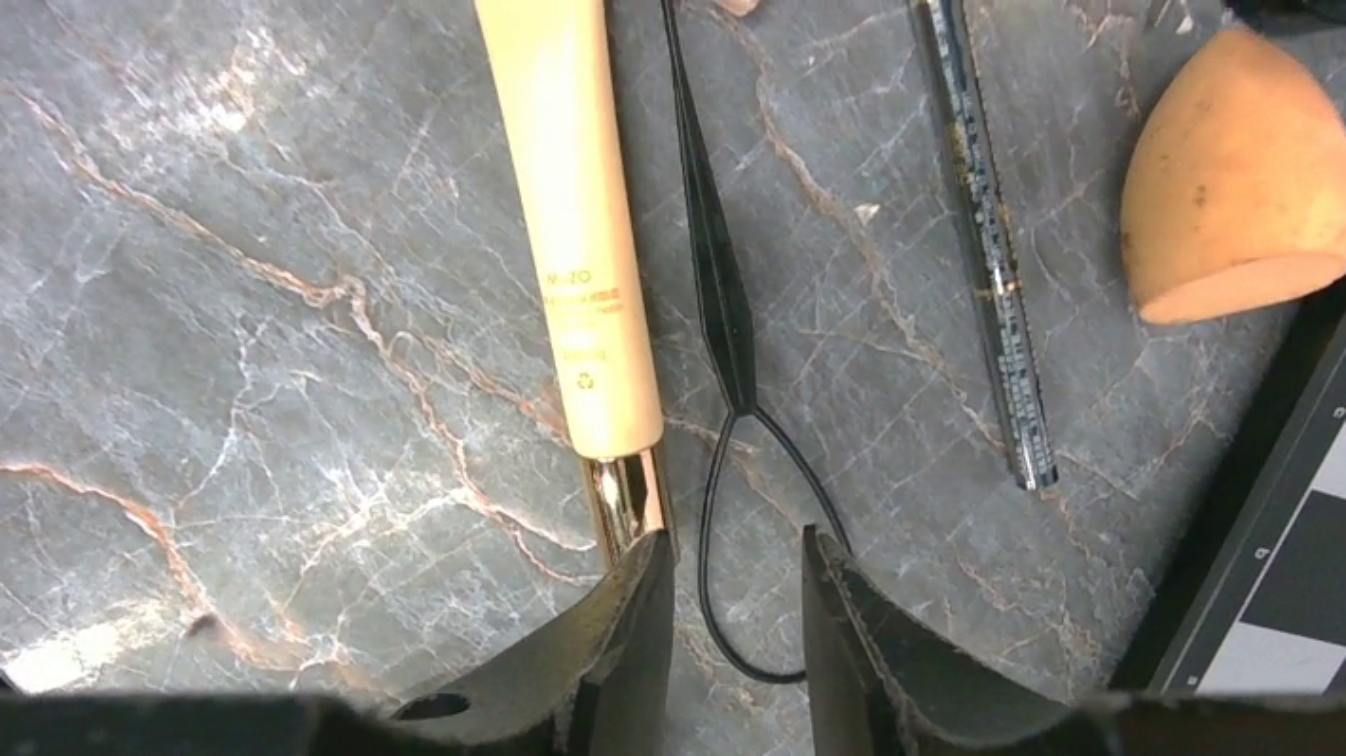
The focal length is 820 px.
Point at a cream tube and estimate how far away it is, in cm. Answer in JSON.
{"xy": [622, 436], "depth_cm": 16.0}
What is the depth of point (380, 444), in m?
0.17
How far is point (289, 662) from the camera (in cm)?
18.6
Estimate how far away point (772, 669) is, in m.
0.21
